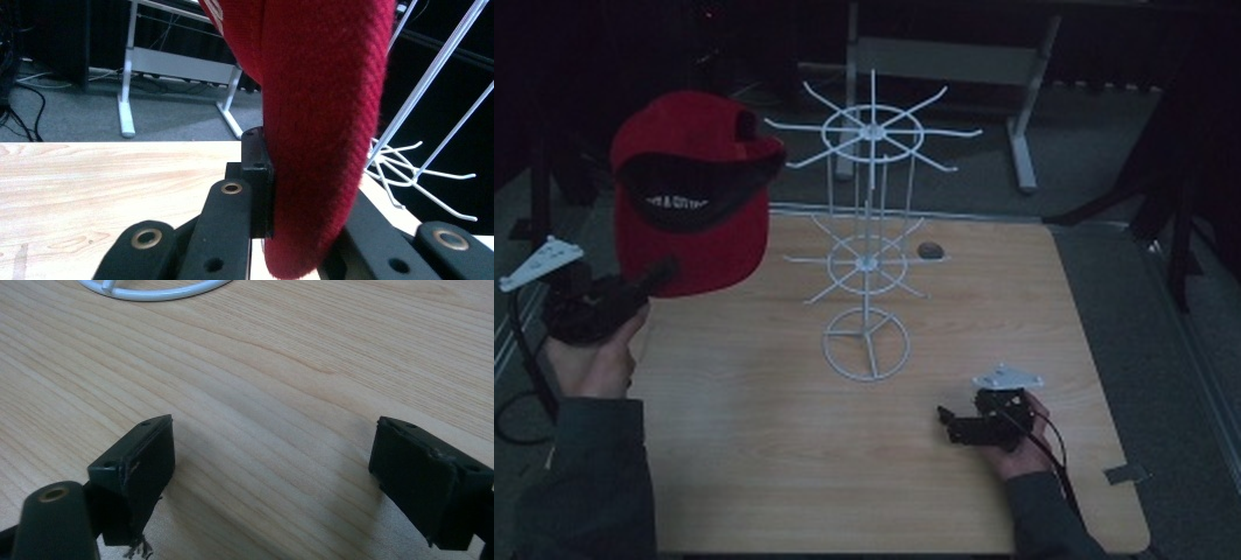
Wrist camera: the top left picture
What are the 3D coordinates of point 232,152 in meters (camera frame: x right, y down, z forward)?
(-0.030, 0.028, 0.563)

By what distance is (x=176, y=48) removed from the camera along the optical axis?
176.6 cm

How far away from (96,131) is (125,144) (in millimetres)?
1010

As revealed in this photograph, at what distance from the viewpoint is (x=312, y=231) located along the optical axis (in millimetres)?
66

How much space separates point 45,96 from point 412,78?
1940mm

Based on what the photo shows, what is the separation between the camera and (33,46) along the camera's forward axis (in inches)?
57.71

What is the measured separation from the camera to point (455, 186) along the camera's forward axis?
1.087 m

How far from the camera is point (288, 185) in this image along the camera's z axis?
0.236 ft

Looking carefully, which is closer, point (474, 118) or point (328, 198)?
point (328, 198)

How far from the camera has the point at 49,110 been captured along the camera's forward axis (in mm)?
1322

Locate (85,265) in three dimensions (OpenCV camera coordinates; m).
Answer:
(-0.179, 0.141, 0.279)

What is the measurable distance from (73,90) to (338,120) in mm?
1855

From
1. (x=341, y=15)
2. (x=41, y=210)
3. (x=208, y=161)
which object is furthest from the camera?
(x=208, y=161)

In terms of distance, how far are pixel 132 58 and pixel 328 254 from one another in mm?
1614

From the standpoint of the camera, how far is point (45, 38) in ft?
4.536

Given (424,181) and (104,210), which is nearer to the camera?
(104,210)

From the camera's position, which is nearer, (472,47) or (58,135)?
(472,47)

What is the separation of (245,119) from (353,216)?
1898 mm

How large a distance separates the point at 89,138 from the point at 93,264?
3.767ft

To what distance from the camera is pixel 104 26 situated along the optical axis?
1620mm

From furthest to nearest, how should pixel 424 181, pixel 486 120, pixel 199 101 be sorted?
1. pixel 199 101
2. pixel 424 181
3. pixel 486 120

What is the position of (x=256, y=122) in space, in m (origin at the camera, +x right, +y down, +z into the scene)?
(0.087, -0.138, 1.986)

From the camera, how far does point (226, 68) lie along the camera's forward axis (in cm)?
178.1
